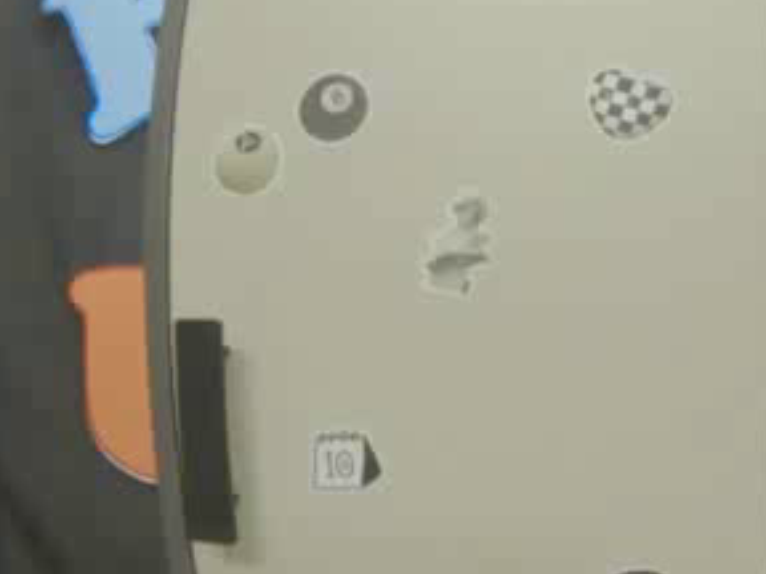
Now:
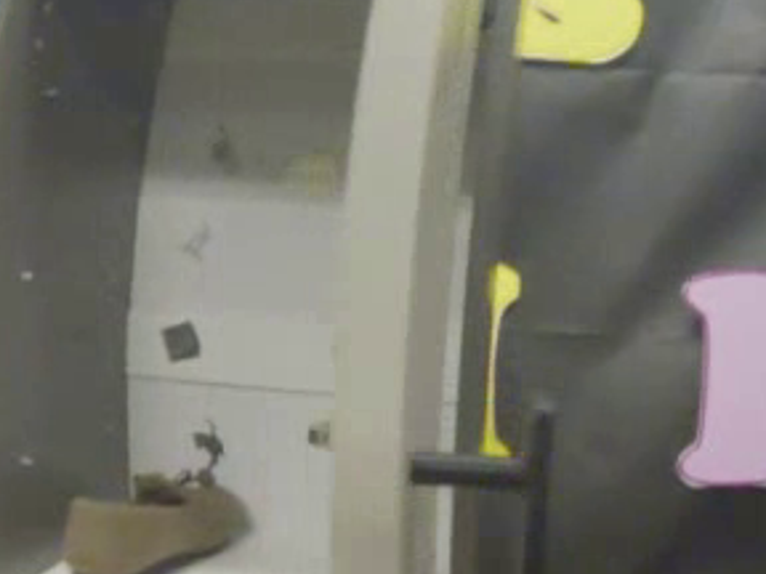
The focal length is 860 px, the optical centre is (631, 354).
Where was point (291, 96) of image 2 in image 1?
hidden
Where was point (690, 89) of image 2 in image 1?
out of view
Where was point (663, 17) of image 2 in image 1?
out of view
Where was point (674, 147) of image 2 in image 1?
out of view
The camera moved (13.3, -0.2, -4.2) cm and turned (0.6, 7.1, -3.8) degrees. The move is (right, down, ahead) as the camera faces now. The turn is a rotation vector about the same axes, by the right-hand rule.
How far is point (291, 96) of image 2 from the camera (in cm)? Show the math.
Match in image 1: hidden, so can't triangulate
Depth by eye ≈ 76.4 cm
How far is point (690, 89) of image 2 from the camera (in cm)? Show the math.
Match in image 1: out of view, so can't triangulate
Depth by eye ≈ 106.3 cm
